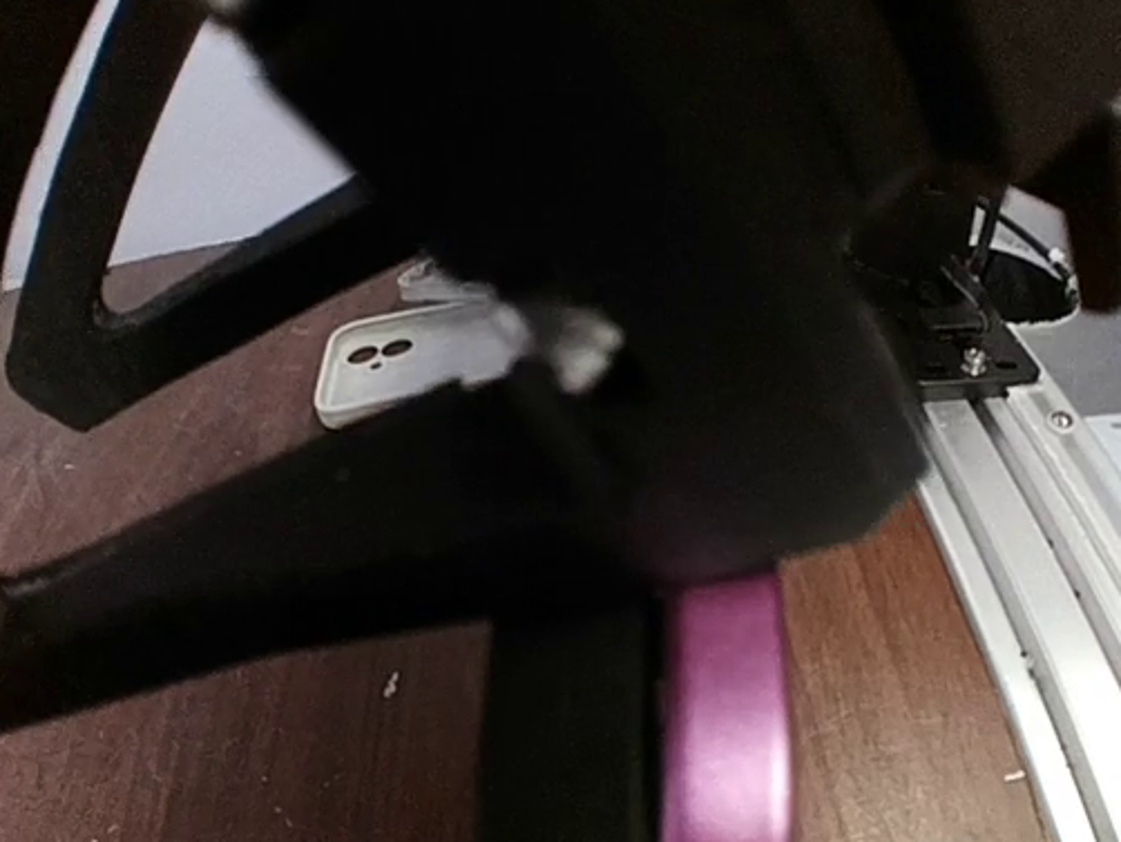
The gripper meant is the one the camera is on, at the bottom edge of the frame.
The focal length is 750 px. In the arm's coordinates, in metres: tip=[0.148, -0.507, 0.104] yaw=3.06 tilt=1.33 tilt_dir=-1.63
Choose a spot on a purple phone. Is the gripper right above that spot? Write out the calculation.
Purple phone: at (726, 751)
Going straight down, the gripper lands: below the picture
Error right in the picture ≈ 0.008 m
Error up in the picture ≈ -0.012 m (measured parallel to the ground, though from here the point appears above the landing spot)
Picture right, in the arm's axes = (cos(yaw), sin(yaw)) = (cos(3.06), sin(3.06)) = (-0.997, 0.082)
Picture up, in the arm's axes = (-sin(yaw), cos(yaw)) = (-0.082, -0.997)
Move = error right · picture right + error up · picture up = 0.008 · (-0.997, 0.082) + (-0.012) · (-0.082, -0.997) = (-0.007, 0.013) m
Target = tip + move = (0.148, -0.507) + (-0.007, 0.013) = (0.141, -0.494) m
Distance to move = √((-0.007)² + 0.013²) = 0.015 m
Lined up (within 0.02 m)? 0.015 < 0.02, so yes
